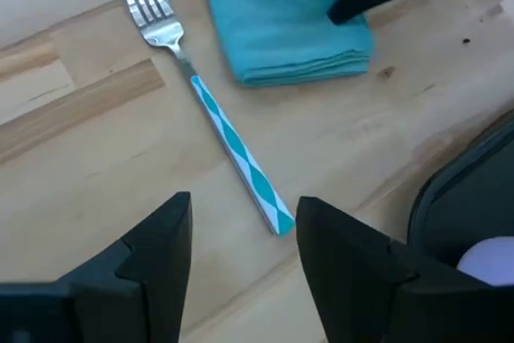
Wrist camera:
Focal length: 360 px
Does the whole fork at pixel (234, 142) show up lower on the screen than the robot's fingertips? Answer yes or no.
no
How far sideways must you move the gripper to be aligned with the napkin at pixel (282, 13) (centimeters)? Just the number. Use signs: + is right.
4.2
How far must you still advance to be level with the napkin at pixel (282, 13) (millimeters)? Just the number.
192
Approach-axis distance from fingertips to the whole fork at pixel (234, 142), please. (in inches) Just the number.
5.3
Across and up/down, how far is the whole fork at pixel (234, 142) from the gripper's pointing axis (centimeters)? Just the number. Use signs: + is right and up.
[0.4, -2.6]
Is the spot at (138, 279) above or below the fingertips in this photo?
below
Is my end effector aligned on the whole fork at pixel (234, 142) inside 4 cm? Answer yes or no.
yes
